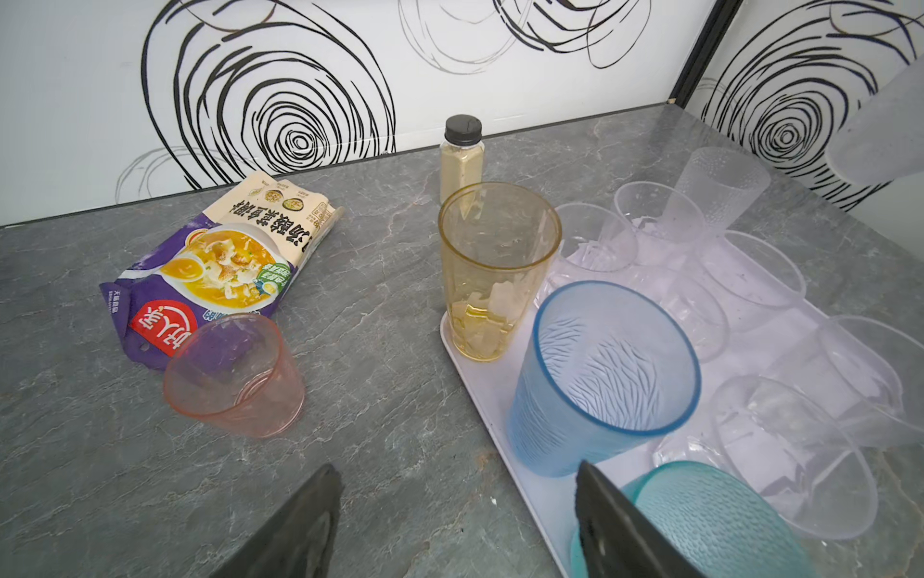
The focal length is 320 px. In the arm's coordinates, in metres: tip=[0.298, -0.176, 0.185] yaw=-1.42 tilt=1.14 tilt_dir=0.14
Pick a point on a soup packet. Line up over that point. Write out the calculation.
Soup packet: at (229, 263)
Going straight down, the gripper lands at: (448, 534)
Offset right in the image ≈ -0.238 m
Offset up in the image ≈ 0.223 m
Image right, in the arm's axes = (cos(yaw), sin(yaw)) = (cos(-1.42), sin(-1.42)) = (0.150, -0.989)
Image up, in the arm's axes = (-sin(yaw), cos(yaw)) = (0.989, 0.150)
Move = offset right * image right + offset up * image up = -0.238 * (0.150, -0.989) + 0.223 * (0.989, 0.150) = (0.185, 0.269) m
Target = tip + move = (0.298, -0.176) + (0.185, 0.269) = (0.483, 0.093) m
Distance to move = sqrt(0.185^2 + 0.269^2) = 0.326 m
Lined up before the move (within 0.02 m)? 0.326 >= 0.02, so no
